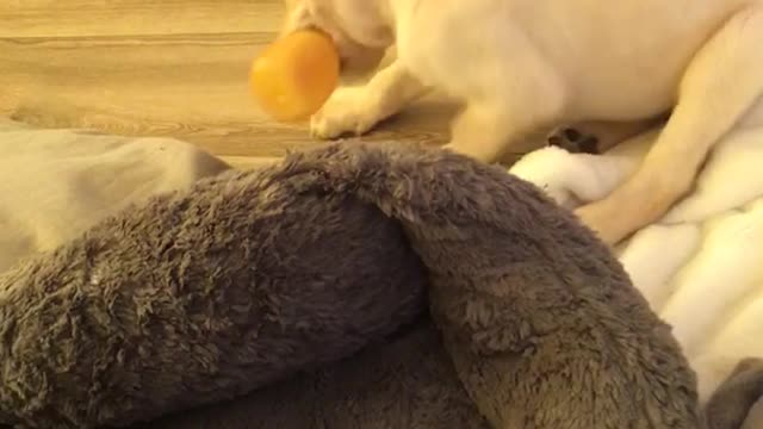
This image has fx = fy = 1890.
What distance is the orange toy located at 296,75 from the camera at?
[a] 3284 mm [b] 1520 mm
[b]
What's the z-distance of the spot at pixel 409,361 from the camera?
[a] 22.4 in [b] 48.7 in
[b]
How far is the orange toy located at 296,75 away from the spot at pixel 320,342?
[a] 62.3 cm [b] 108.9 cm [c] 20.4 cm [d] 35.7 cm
[d]
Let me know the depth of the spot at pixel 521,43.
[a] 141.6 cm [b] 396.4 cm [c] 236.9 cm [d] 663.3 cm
[a]
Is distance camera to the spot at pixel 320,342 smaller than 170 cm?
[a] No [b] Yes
[b]
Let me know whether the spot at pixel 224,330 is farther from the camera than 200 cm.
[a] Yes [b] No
[b]
